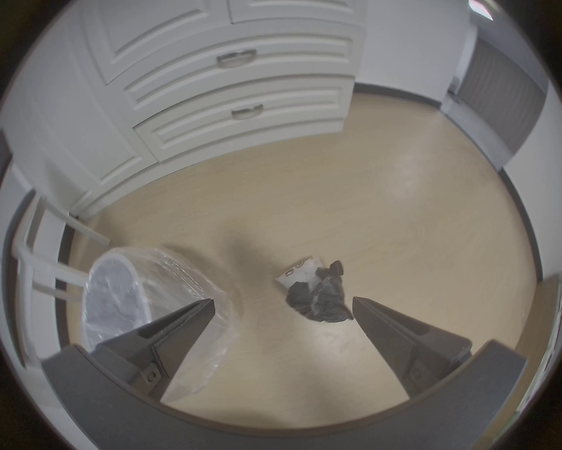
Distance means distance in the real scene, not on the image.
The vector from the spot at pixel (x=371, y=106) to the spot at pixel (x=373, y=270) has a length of 1.076 m.
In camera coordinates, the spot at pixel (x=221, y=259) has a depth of 0.394 m.
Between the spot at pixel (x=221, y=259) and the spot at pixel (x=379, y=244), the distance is 0.442 m.
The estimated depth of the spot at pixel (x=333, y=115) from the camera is 0.512 m.
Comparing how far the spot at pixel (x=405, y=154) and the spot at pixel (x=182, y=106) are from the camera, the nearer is the spot at pixel (x=182, y=106).
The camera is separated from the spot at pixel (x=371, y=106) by 0.771 m.
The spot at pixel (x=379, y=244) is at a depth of 0.379 m.
